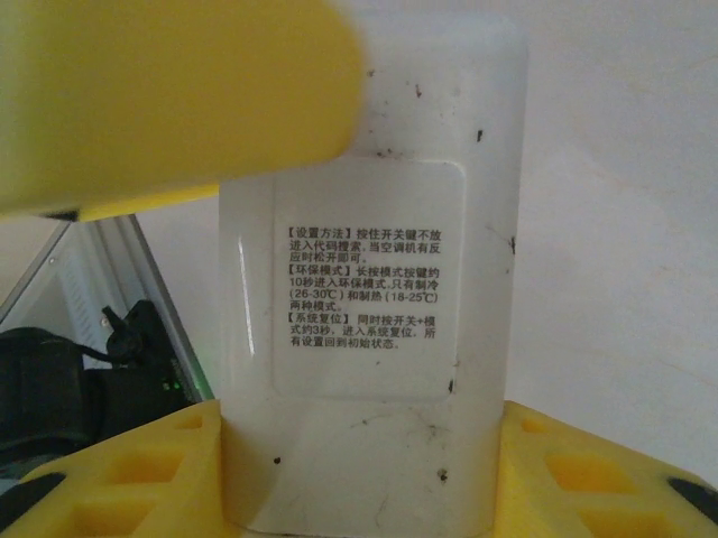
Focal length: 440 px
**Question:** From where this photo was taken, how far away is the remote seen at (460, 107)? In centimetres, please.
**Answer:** 7.3 cm

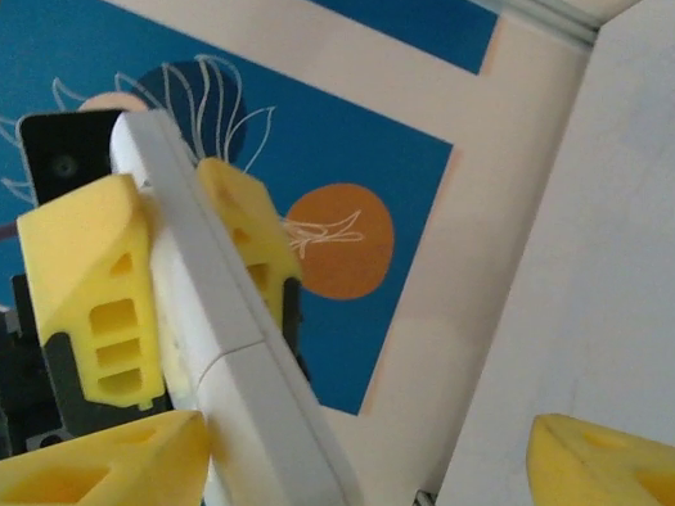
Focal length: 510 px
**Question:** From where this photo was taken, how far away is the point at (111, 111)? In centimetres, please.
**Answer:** 20.2 cm

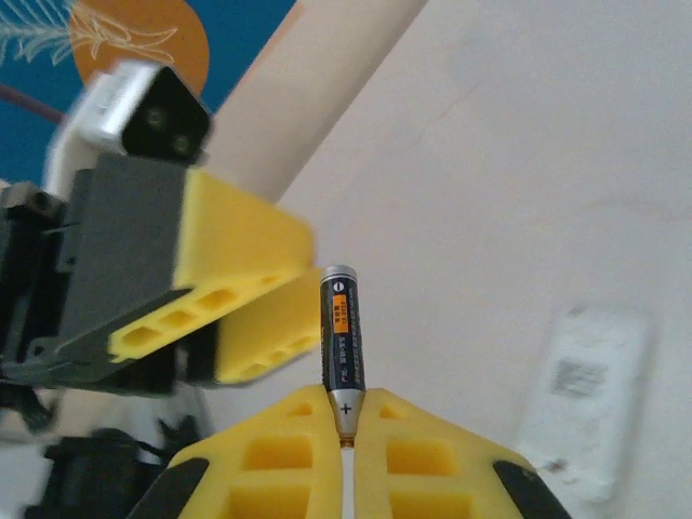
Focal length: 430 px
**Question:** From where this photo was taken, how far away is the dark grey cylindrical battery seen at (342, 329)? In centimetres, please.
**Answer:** 9.7 cm

